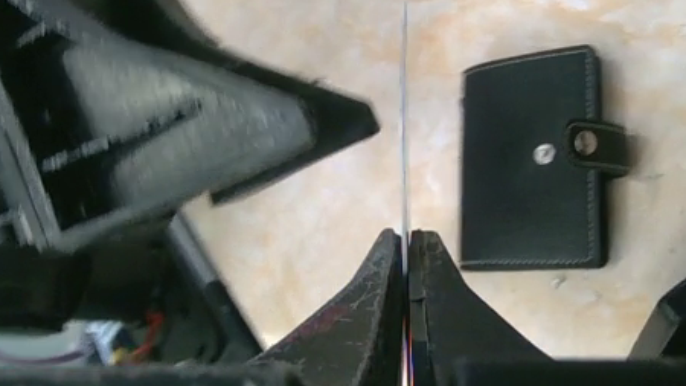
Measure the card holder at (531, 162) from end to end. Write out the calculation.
Real size ≈ 10.3 cm
Edge pixels: (545, 51), (545, 269)
Size in pixels = 269 - 51 = 218 px
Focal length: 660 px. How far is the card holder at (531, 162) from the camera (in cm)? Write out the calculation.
Depth = focal length * real size / size in pixels = 660 * 10.3 / 218 = 31.2 cm
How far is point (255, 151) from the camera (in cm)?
18.4
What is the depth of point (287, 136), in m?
0.183
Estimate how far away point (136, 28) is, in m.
0.250
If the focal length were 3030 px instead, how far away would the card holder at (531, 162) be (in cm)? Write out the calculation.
Depth = focal length * real size / size in pixels = 3030 * 10.3 / 218 = 143.2 cm
